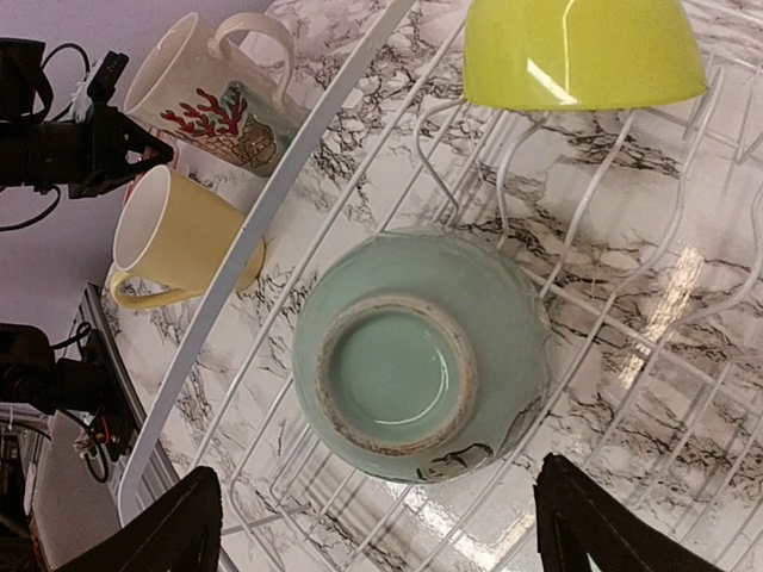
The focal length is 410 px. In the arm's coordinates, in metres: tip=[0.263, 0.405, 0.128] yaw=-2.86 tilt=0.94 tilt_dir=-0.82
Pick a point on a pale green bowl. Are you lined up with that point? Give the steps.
Pale green bowl: at (422, 333)
Spot straight below the gripper: (451, 469)
Gap right in the picture ≈ 0.004 m
Gap up in the picture ≈ 0.045 m
Picture right, in the arm's axes = (cos(yaw), sin(yaw)) = (cos(-2.86), sin(-2.86)) = (-0.961, -0.278)
Picture up, in the arm's axes = (-sin(yaw), cos(yaw)) = (0.278, -0.961)
Move = gap right × picture right + gap up × picture up = 0.004 × (-0.961, -0.278) + 0.045 × (0.278, -0.961) = (0.009, -0.044) m
Goal = tip + move = (0.263, 0.405) + (0.009, -0.044) = (0.272, 0.361) m
Distance to move = √(0.009² + (-0.044)²) = 0.045 m
Lined up (within 0.02 m)? 0.045 ≥ 0.02, so no
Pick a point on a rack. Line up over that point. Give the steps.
Rack: at (301, 503)
Spot straight below the gripper: (451, 469)
Gap right in the picture ≈ -0.131 m
Gap up in the picture ≈ -0.036 m
Picture right, in the arm's axes = (cos(yaw), sin(yaw)) = (cos(-2.86), sin(-2.86)) = (-0.961, -0.278)
Picture up, in the arm's axes = (-sin(yaw), cos(yaw)) = (0.278, -0.961)
Move = gap right × picture right + gap up × picture up = -0.131 × (-0.961, -0.278) + (-0.036) × (0.278, -0.961) = (0.116, 0.071) m
Goal = tip + move = (0.263, 0.405) + (0.116, 0.071) = (0.379, 0.476) m
Distance to move = √(0.116² + 0.071²) = 0.136 m
Lined up to begin with (within 0.02 m)? 0.136 ≥ 0.02, so no
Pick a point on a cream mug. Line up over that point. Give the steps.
Cream mug: at (197, 88)
Spot straight below the gripper: (451, 469)
Gap right in the picture ≈ -0.142 m
Gap up in the picture ≈ 0.226 m
Picture right, in the arm's axes = (cos(yaw), sin(yaw)) = (cos(-2.86), sin(-2.86)) = (-0.961, -0.278)
Picture up, in the arm's axes = (-sin(yaw), cos(yaw)) = (0.278, -0.961)
Move = gap right × picture right + gap up × picture up = -0.142 × (-0.961, -0.278) + 0.226 × (0.278, -0.961) = (0.199, -0.178) m
Goal = tip + move = (0.263, 0.405) + (0.199, -0.178) = (0.462, 0.227) m
Distance to move = √(0.199² + (-0.178)²) = 0.267 m
Lined up to begin with (within 0.02 m)? 0.267 ≥ 0.02, so no
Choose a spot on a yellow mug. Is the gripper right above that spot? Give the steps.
Yellow mug: at (175, 229)
Spot straight below the gripper: (451, 469)
Gap right in the picture ≈ -0.164 m
Gap up in the picture ≈ 0.133 m
Picture right, in the arm's axes = (cos(yaw), sin(yaw)) = (cos(-2.86), sin(-2.86)) = (-0.961, -0.278)
Picture up, in the arm's axes = (-sin(yaw), cos(yaw)) = (0.278, -0.961)
Move = gap right × picture right + gap up × picture up = -0.164 × (-0.961, -0.278) + 0.133 × (0.278, -0.961) = (0.195, -0.082) m
Goal = tip + move = (0.263, 0.405) + (0.195, -0.082) = (0.458, 0.323) m
Distance to move = √(0.195² + (-0.082)²) = 0.212 m
Lined up (within 0.02 m)? 0.212 ≥ 0.02, so no
